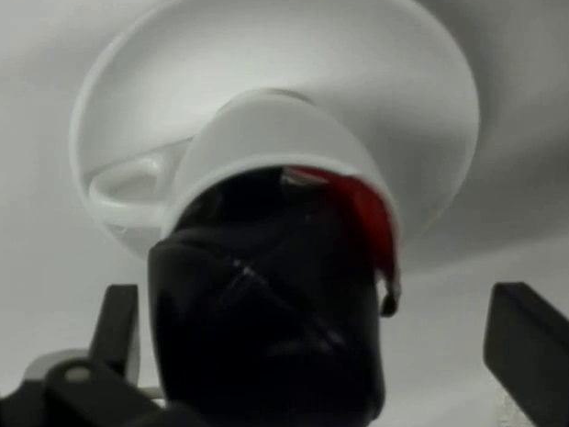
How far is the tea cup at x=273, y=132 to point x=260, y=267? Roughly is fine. 4 centimetres
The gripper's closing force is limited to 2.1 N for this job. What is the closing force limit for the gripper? The closing force limit is 2.1 N.
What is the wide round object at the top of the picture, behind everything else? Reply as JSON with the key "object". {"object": "saucer"}
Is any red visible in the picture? Yes, a red patch.
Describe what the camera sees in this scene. A white cup with a handle sits on a white saucer on a pale surface. A shiny black item, which looks like a wrapped packet, is in or in front of the cup's opening, with a patch of red beside it. Dark gripper fingers show at the lower left and right edges.
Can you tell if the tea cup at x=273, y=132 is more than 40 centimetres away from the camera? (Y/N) N
